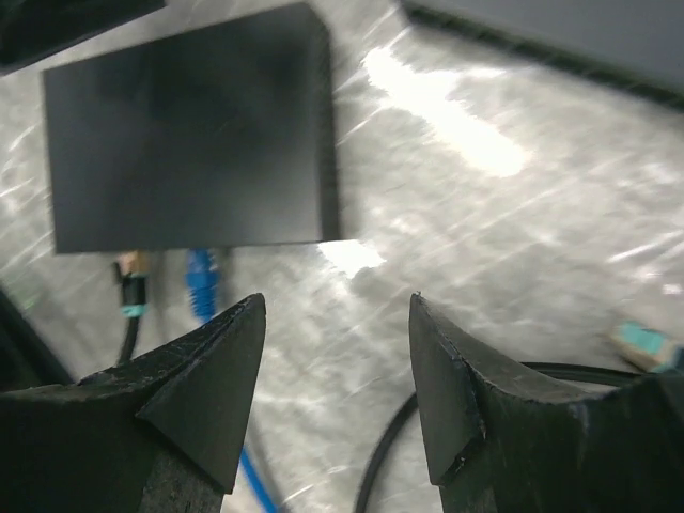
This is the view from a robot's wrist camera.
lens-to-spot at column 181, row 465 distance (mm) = 79
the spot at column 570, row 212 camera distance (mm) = 164
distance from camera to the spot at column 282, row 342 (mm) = 210
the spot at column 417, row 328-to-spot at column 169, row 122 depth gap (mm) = 66
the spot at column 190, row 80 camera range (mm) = 190
